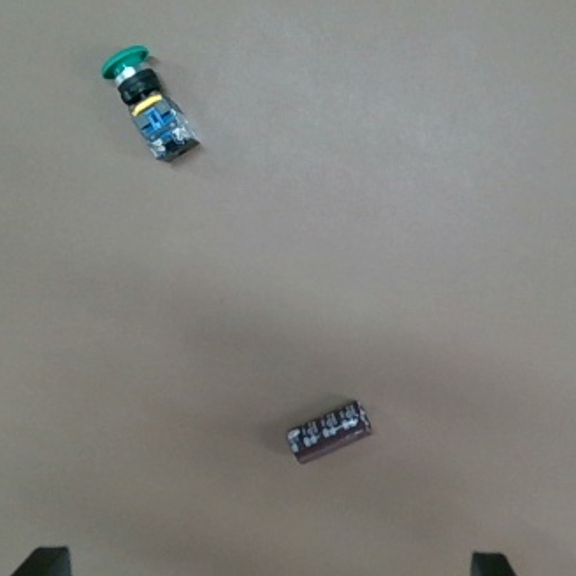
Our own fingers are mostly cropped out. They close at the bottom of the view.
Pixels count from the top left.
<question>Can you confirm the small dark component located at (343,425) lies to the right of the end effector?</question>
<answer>yep</answer>
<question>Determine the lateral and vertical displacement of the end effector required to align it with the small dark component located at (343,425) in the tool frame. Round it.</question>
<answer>3 centimeters to the right, then 6 centimeters down</answer>
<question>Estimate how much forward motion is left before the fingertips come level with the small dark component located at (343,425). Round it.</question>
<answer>~36 centimeters</answer>
